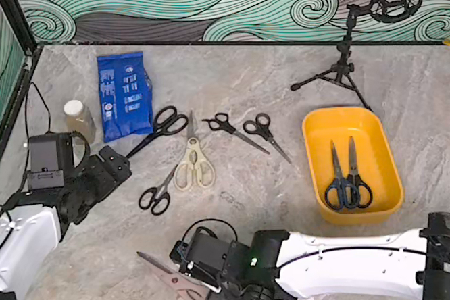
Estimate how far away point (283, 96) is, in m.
1.14
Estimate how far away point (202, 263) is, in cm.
64.3
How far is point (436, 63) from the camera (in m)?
1.21
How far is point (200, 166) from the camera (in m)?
1.00
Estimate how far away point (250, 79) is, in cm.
116.8
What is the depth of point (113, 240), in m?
0.91
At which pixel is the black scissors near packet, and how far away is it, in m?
(167, 121), 1.079 m
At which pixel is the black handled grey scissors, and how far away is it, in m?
(157, 200), 0.959 m
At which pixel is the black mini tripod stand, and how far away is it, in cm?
(387, 4), 95.3 cm
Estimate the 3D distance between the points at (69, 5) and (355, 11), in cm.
68.0
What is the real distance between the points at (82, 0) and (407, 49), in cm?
81.1
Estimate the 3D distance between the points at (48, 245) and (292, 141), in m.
0.58
